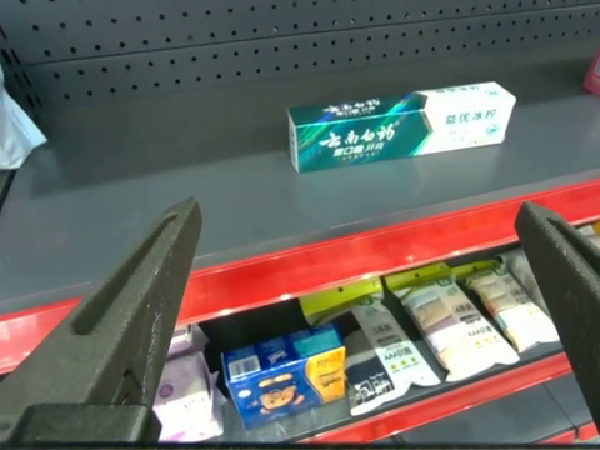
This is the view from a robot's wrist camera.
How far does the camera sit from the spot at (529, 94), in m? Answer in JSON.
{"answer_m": 0.489}

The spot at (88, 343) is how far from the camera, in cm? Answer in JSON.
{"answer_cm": 7.9}

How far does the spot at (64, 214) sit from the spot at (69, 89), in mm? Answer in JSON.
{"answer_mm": 224}

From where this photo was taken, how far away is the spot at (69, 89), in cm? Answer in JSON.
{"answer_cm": 51.3}

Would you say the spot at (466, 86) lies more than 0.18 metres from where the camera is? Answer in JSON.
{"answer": true}

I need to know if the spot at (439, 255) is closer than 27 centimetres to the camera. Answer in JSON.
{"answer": false}

